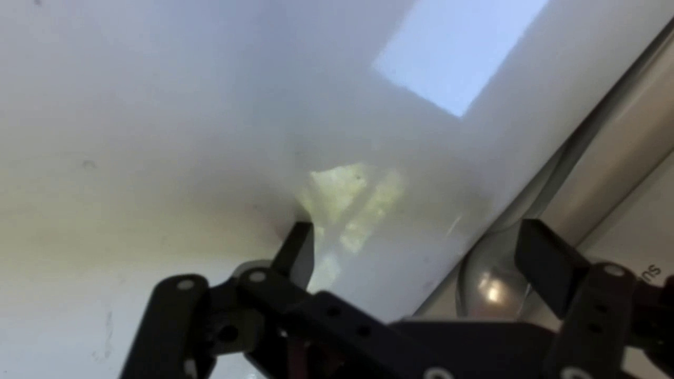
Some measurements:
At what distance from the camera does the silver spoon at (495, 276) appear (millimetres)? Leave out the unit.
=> 175
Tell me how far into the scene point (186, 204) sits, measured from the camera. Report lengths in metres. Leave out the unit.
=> 0.136
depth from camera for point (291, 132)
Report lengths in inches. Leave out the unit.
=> 5.2
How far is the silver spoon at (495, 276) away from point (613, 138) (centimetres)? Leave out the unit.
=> 7.5
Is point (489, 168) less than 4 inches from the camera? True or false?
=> false
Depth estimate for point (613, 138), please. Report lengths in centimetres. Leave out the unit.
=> 15.9
